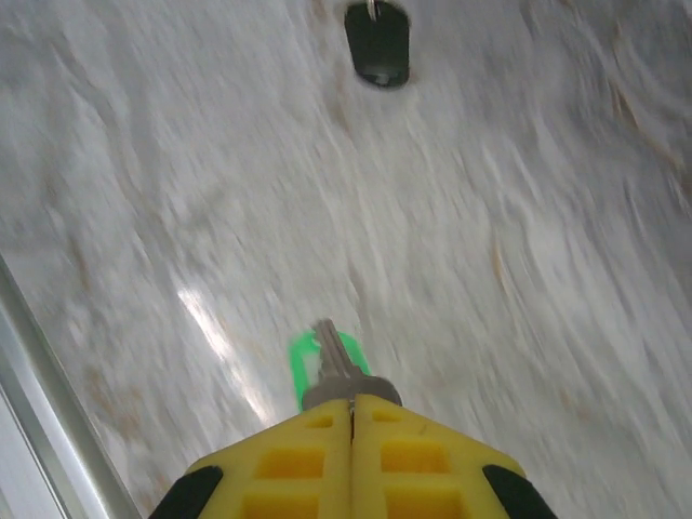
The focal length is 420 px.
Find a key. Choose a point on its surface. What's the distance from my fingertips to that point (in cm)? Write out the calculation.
Where the fingertips would meet: at (352, 419), depth ≈ 9.3 cm
Key: at (375, 24), depth ≈ 18.3 cm
Forward = object depth - fingertip depth = 18.3 - 9.3 = 9.0 cm
Right of the fingertips ≈ 1.1 cm
Down from the fingertips ≈ -13.8 cm
Distance = √(forward² + right² + down²) = √(9.0² + 1.1² + (-13.8)²) = 16.5 cm
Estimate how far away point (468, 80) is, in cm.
18.0
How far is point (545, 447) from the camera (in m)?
0.157
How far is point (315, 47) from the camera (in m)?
0.191
